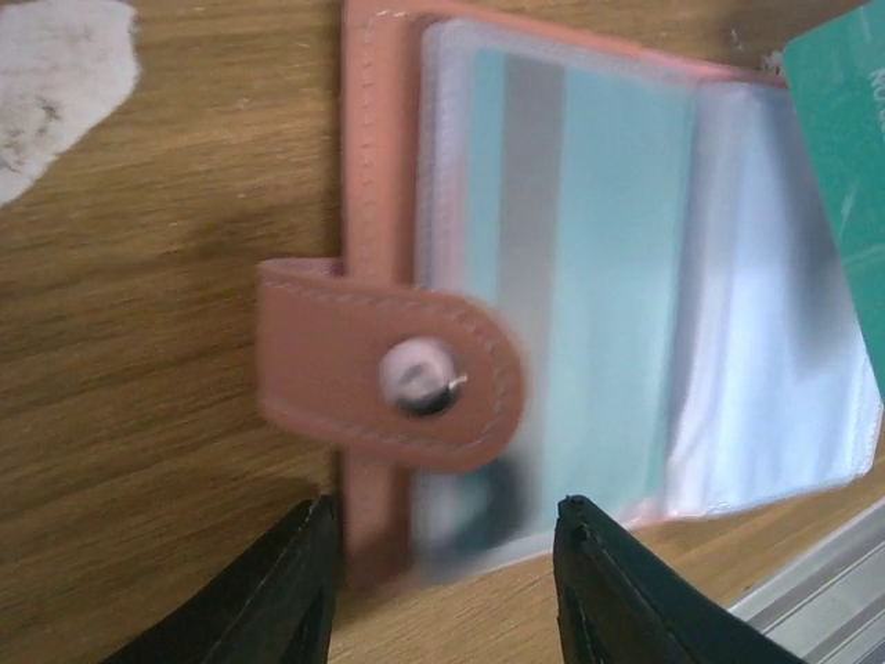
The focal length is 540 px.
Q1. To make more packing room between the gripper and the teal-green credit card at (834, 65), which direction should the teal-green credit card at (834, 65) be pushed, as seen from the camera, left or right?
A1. right

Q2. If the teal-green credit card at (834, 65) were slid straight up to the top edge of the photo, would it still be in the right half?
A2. yes

